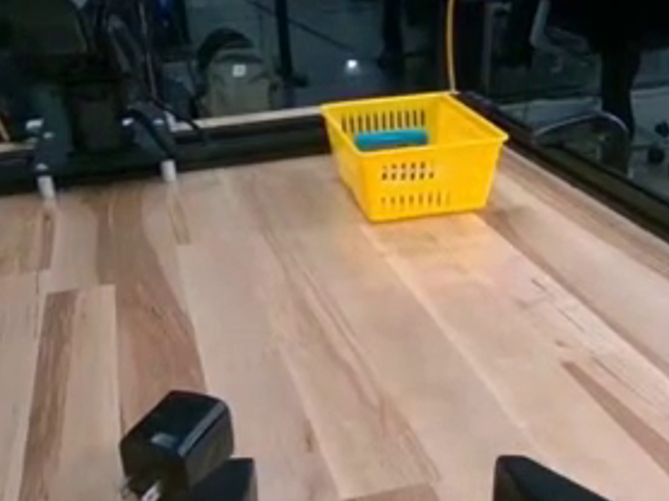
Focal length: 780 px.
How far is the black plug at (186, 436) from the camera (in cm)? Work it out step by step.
Real span ≈ 5.6 cm
Endpoints: (123, 494), (223, 403)
Apparent span = √((223 - 123)² + (494 - 403)²) = 135 px
Distance = focal length · real span / apparent span = 780 · 5.6 / 135 = 32.4 cm
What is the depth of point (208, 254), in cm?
57.4
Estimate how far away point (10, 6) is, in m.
0.616
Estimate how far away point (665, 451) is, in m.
0.337
